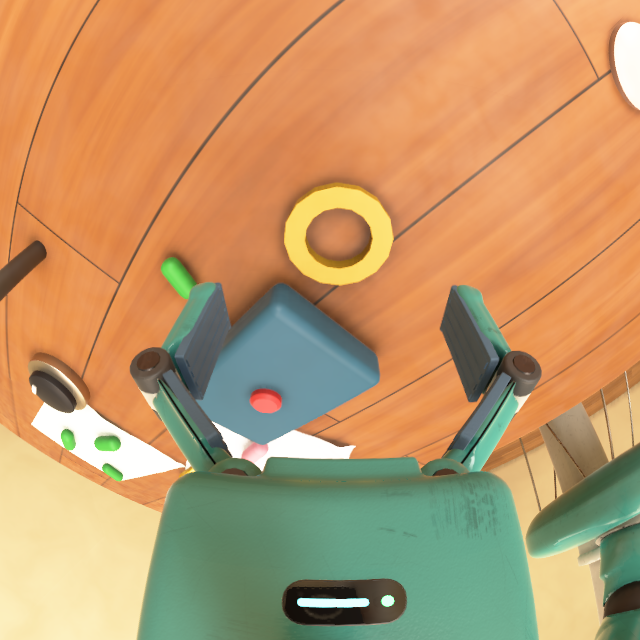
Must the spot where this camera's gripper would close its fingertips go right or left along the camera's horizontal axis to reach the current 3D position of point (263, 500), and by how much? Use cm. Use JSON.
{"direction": "left", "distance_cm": 1.7}

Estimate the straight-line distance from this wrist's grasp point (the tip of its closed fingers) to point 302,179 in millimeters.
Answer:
89

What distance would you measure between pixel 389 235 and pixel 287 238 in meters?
0.06

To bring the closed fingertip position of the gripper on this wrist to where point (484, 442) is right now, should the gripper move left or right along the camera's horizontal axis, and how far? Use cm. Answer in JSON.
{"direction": "right", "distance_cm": 3.8}

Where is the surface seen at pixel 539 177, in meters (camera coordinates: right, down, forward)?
(0.147, -0.095, 0.163)

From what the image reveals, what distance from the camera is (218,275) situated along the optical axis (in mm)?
222

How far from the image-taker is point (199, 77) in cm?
13.5

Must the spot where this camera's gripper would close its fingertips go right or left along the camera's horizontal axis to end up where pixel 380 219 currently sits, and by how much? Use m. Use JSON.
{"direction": "right", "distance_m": 0.029}

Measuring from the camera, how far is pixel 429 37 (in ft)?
0.39

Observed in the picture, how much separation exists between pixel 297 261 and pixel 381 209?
63 mm

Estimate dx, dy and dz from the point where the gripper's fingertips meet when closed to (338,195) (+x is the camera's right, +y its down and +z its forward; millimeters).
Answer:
(4, -65, 38)

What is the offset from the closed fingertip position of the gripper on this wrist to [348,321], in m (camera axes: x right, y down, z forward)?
(0.015, 0.008, 0.111)

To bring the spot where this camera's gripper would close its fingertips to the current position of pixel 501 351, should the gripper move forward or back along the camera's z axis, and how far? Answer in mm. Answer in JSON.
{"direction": "back", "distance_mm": 39}

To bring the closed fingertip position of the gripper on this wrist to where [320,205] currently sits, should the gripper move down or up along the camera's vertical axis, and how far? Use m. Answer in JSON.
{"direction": "up", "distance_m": 0.060}

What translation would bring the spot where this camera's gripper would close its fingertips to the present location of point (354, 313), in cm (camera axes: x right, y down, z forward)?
(1.9, 0.2, 10.6)

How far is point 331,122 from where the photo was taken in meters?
0.15

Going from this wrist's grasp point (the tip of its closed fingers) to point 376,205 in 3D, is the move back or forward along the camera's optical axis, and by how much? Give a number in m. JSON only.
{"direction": "forward", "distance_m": 0.041}

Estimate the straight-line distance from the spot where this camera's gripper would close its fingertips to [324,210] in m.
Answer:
0.07

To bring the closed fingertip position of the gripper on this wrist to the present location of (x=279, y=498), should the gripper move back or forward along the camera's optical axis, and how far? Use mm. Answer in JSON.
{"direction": "back", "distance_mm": 86}

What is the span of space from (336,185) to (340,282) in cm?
6.6
